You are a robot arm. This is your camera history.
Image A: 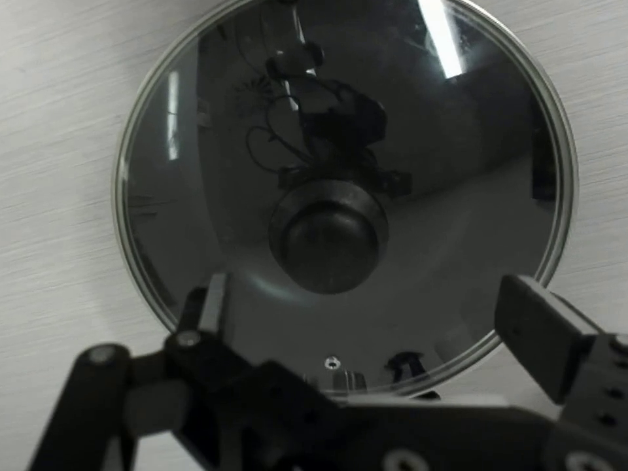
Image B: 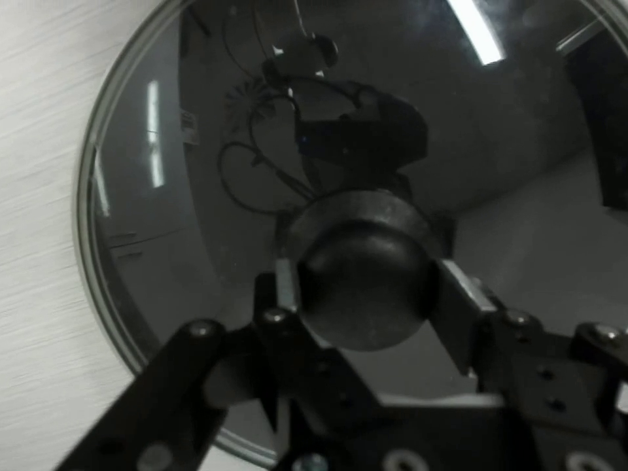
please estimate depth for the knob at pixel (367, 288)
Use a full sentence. From where the picture was taken, the knob at pixel (367, 288) is about 0.16 metres away.
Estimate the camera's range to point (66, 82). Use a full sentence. From where the picture was taken, point (66, 82) is about 0.30 metres away.
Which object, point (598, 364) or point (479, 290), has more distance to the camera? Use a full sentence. Comparing how far point (598, 364) and point (479, 290) are from the camera, the farther is point (479, 290).
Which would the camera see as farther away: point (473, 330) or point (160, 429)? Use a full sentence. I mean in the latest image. Between point (160, 429) and point (473, 330), the one that lies farther from the camera is point (473, 330).
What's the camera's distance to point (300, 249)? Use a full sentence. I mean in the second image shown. Point (300, 249) is at a depth of 0.17 metres.
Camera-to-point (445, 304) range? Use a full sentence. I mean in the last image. The depth at point (445, 304) is 0.16 metres.
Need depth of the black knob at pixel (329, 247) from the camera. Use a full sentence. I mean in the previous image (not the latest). The estimated depth of the black knob at pixel (329, 247) from the camera is 0.22 metres.
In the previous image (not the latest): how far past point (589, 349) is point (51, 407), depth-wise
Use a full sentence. The distance from the camera to point (51, 407) exceeds that to point (589, 349) by 0.35 metres.
